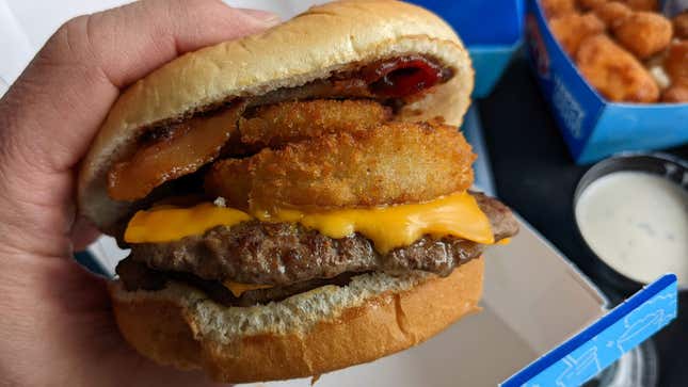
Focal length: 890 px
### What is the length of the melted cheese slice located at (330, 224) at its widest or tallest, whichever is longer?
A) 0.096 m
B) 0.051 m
A) 0.096 m

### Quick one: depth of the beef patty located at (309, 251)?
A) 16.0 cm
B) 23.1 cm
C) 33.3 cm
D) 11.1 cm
B) 23.1 cm

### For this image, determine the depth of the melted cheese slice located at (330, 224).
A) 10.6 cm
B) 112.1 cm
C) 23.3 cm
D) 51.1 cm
C) 23.3 cm

